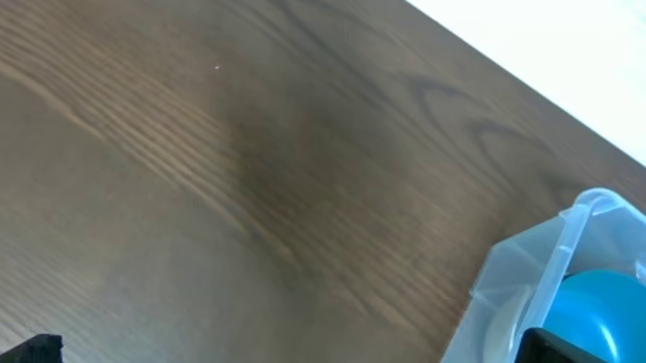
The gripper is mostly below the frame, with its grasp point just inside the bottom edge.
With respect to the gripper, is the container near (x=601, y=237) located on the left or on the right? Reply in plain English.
To bring the tool in line with the container near (x=601, y=237), nudge it right.
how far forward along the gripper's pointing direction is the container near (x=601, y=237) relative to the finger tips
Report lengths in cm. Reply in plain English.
Along where the gripper points, the separation between its tips and the container near (x=601, y=237) is 28.1 centimetres.
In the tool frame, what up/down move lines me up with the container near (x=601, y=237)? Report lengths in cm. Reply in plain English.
In the gripper frame, the vertical correction needed to align with the container near (x=601, y=237) is 14.7 centimetres down.
